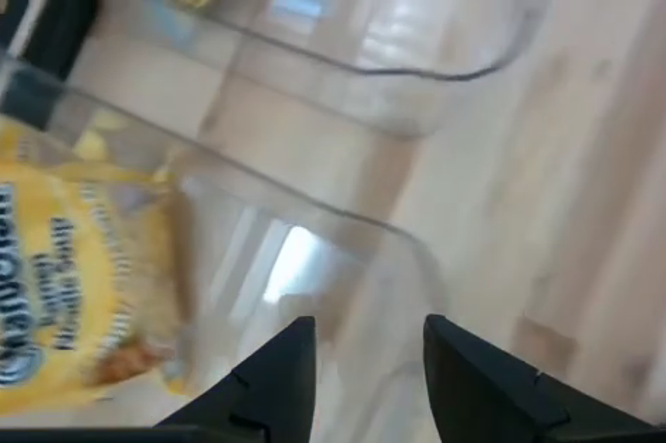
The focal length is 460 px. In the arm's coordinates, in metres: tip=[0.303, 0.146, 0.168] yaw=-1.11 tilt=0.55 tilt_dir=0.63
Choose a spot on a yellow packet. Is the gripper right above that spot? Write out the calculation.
Yellow packet: pixel (11, 282)
Where the gripper would land: (373, 344)
Gap right in the picture ≈ -0.153 m
Gap up in the picture ≈ 0.026 m
Picture right, in the arm's axes = (cos(yaw), sin(yaw)) = (cos(-1.11), sin(-1.11)) = (0.445, -0.896)
Picture up, in the arm's axes = (-sin(yaw), cos(yaw)) = (0.896, 0.445)
Move = gap right × picture right + gap up × picture up = -0.153 × (0.445, -0.896) + 0.026 × (0.896, 0.445) = (-0.045, 0.149) m
Goal = tip + move = (0.303, 0.146) + (-0.045, 0.149) = (0.258, 0.295) m
Length of the move = √((-0.045)² + 0.149²) = 0.156 m
Lined up (within 0.02 m)? 0.156 ≥ 0.02, so no
